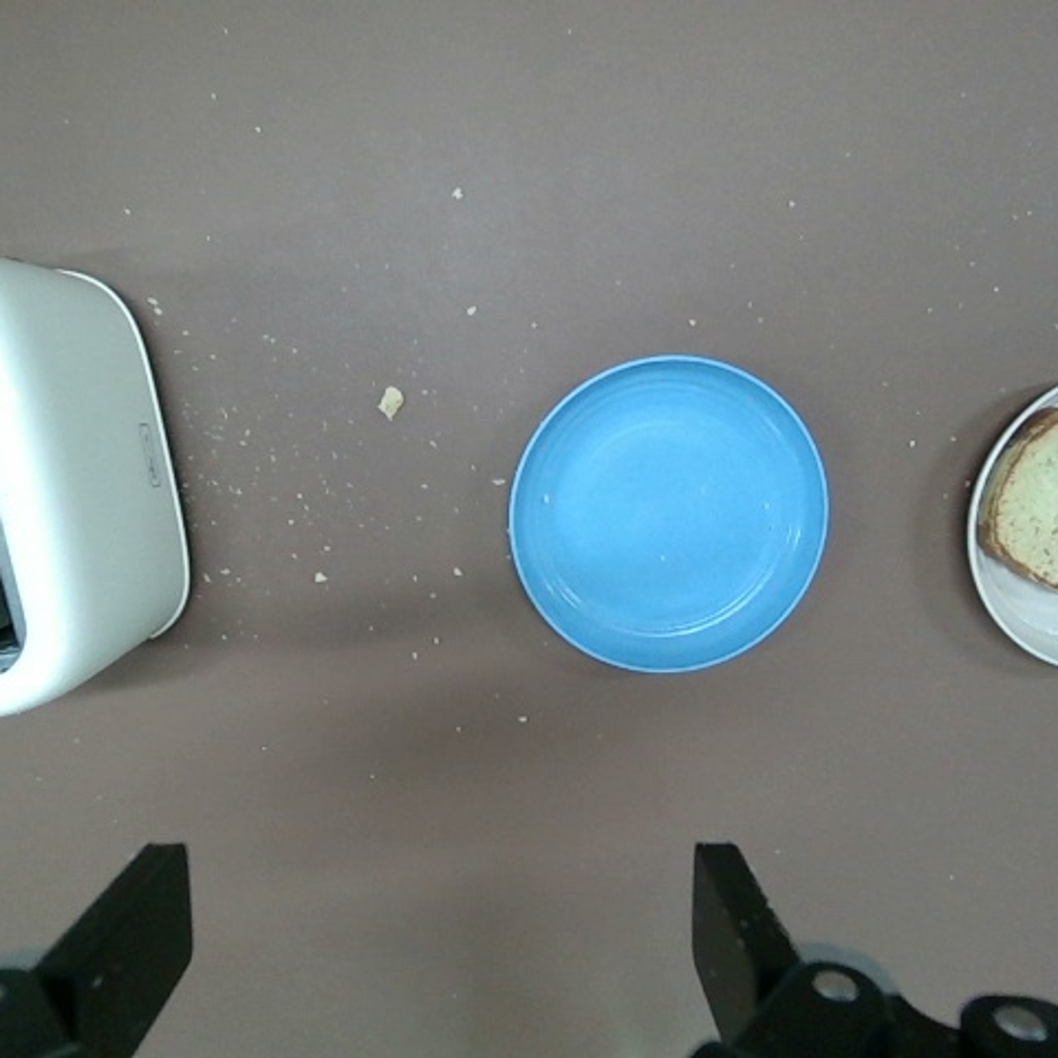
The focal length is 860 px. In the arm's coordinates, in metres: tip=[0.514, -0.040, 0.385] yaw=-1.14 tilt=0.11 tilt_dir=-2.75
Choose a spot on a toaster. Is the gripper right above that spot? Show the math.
Toaster: pixel (31, 488)
Where the gripper would land: (484, 512)
Error right in the picture ~ -0.202 m
Error up in the picture ~ 0.042 m
Picture right, in the arm's axes = (cos(yaw), sin(yaw)) = (cos(-1.14), sin(-1.14)) = (0.418, -0.909)
Picture up, in the arm's axes = (-sin(yaw), cos(yaw)) = (0.909, 0.418)
Move = error right * picture right + error up * picture up = -0.202 * (0.418, -0.909) + 0.042 * (0.909, 0.418) = (-0.046, 0.201) m
Goal = tip + move = (0.514, -0.040) + (-0.046, 0.201) = (0.468, 0.161) m
Distance to move = sqrt((-0.046)**2 + 0.201**2) = 0.206 m
Lined up (within 0.02 m)? 0.206 >= 0.02, so no
